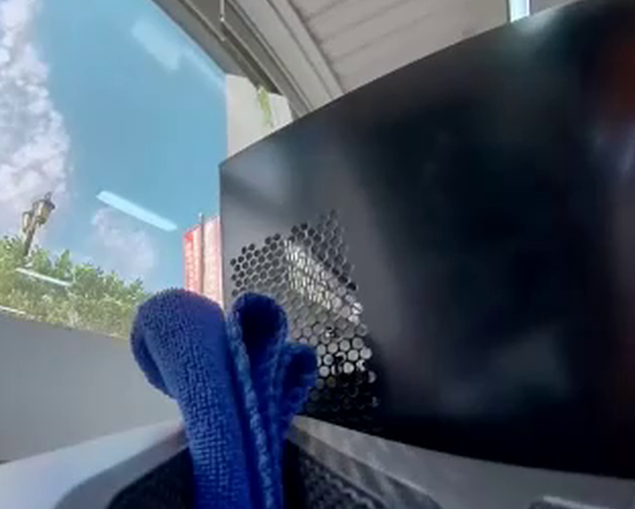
1. Compare the perforated vent @ (300,298) with the blue cloth @ (239,487): which one is closer to the camera? Use a full sentence.
Between the blue cloth @ (239,487) and the perforated vent @ (300,298), the nearer to the camera turns out to be the blue cloth.
2. If you measured straight from the spot at pixel (312,84) to the blue cloth @ (239,487) with a ruler, what would you get? Round it. Use a full sentence.
The distance from the spot at pixel (312,84) to the blue cloth @ (239,487) is 274 centimeters.
3. Estimate how far the perforated vent @ (300,298) lies from the spot at pixel (330,373) in the physical scene. Round it. Use a full sentence.
A string stretched from the spot at pixel (330,373) to the perforated vent @ (300,298) would measure 3 centimeters.
4. Ranking the spot at pixel (312,84) and the spot at pixel (324,371) by distance from the camera, which comes out farther? Use a full sentence.
Between the spot at pixel (312,84) and the spot at pixel (324,371), the one lying at greater depth is the spot at pixel (312,84).
5. am i right that the spot at pixel (330,373) is further from camera than the spot at pixel (355,192)
no
6. i need the depth for the spot at pixel (330,47)
Round it. Use a full sentence.
The z-distance from the camera to the spot at pixel (330,47) is 244 centimeters.
